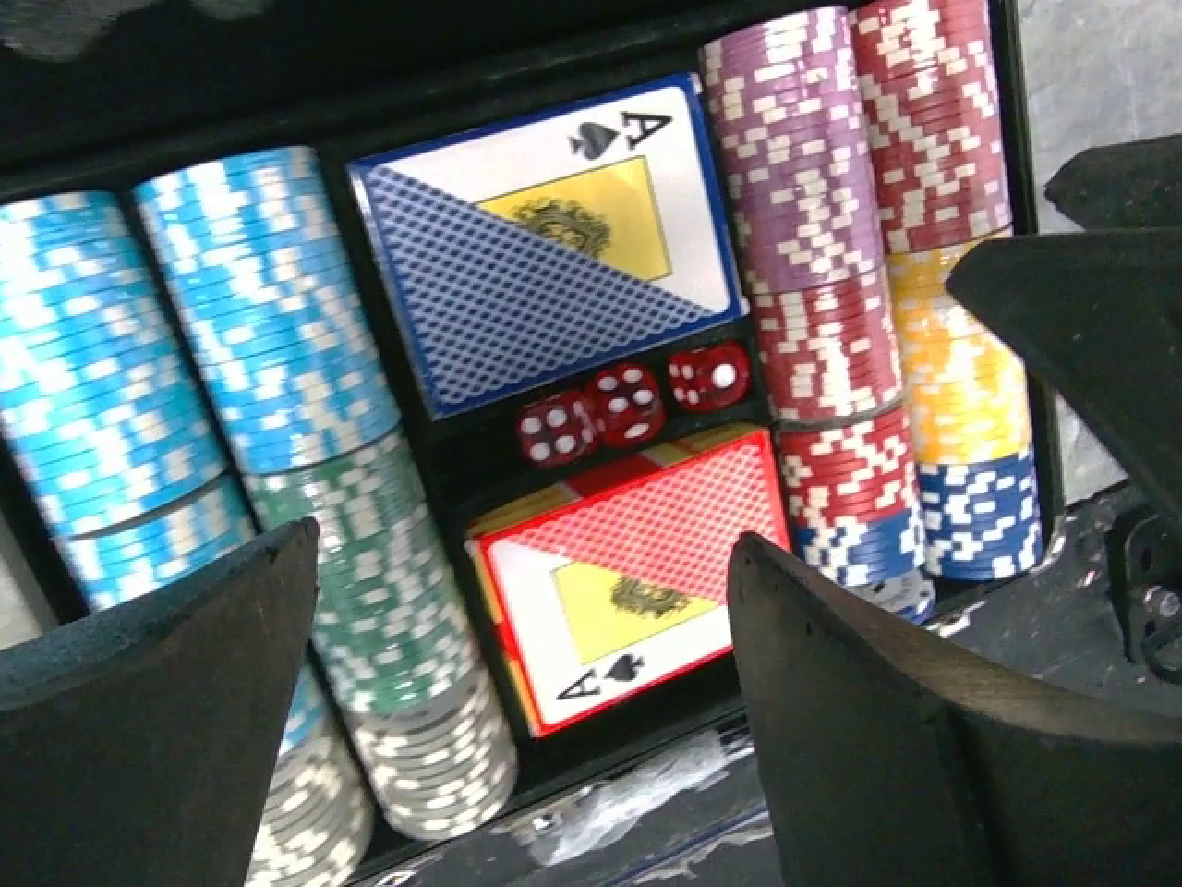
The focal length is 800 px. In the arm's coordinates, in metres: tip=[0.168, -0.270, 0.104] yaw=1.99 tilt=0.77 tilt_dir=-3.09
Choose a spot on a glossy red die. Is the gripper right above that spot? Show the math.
Glossy red die: pixel (710, 370)
Spot straight below the gripper: (446, 469)
Gap right in the picture ≈ 0.076 m
Gap up in the picture ≈ 0.025 m
Picture right, in the arm's axes = (cos(yaw), sin(yaw)) = (cos(1.99), sin(1.99)) = (-0.407, 0.913)
Picture up, in the arm's axes = (-sin(yaw), cos(yaw)) = (-0.913, -0.407)
Move = gap right * picture right + gap up * picture up = 0.076 * (-0.407, 0.913) + 0.025 * (-0.913, -0.407) = (-0.054, 0.059) m
New position = tip + move = (0.168, -0.270) + (-0.054, 0.059) = (0.114, -0.211) m
Distance to move = sqrt((-0.054)^2 + 0.059^2) = 0.080 m
Lined up (within 0.02 m)? 0.080 >= 0.02, so no
